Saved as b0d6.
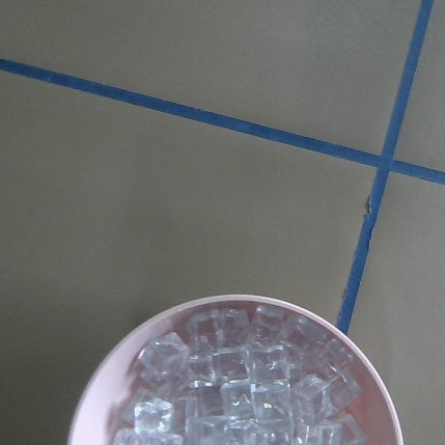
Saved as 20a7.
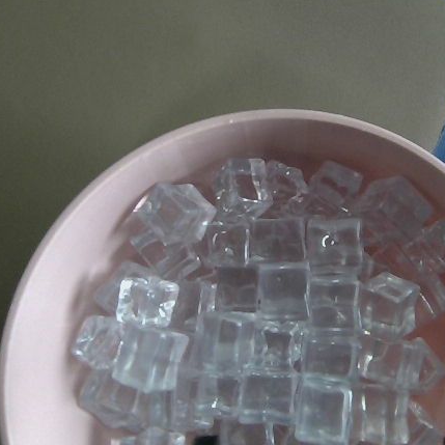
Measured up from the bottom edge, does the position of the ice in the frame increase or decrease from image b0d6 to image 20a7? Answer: increase
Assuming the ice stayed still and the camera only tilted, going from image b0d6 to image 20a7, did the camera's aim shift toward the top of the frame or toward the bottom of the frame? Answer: toward the bottom of the frame
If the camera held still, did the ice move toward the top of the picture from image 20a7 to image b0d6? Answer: no
